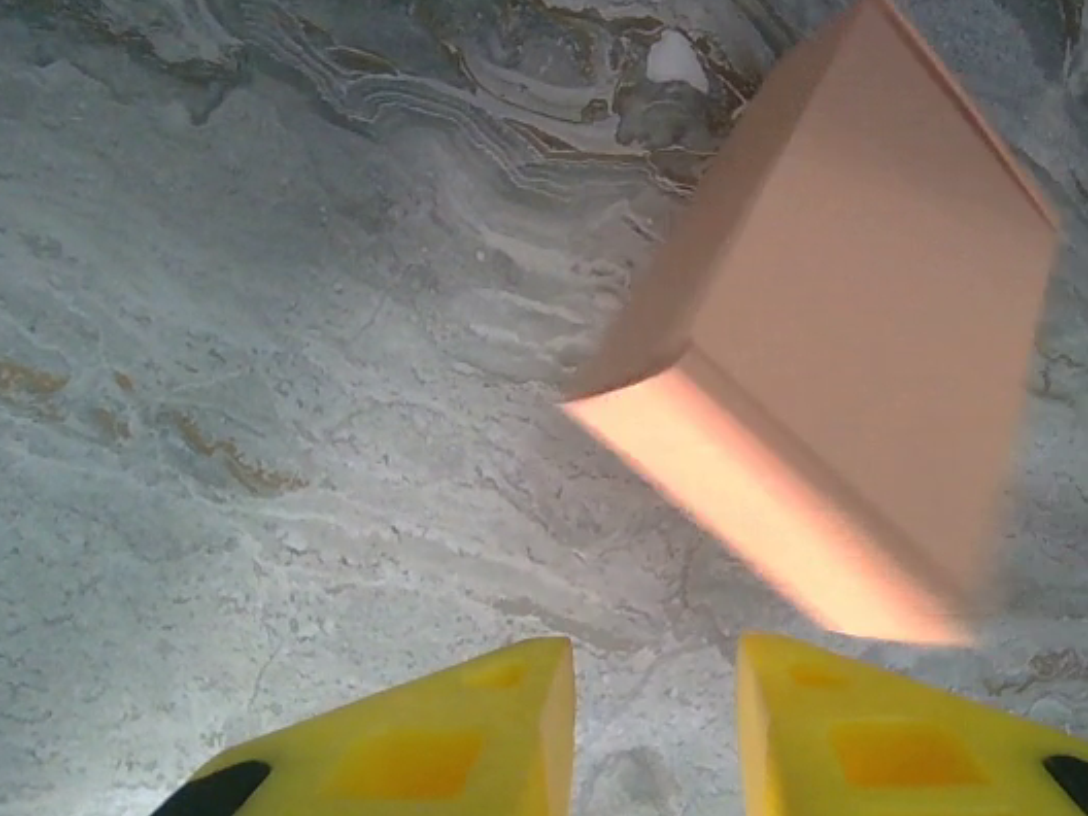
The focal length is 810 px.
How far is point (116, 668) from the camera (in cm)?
17.5
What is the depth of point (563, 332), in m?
0.227
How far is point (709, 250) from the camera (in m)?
0.190
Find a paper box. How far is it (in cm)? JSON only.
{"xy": [810, 365], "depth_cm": 18.2}
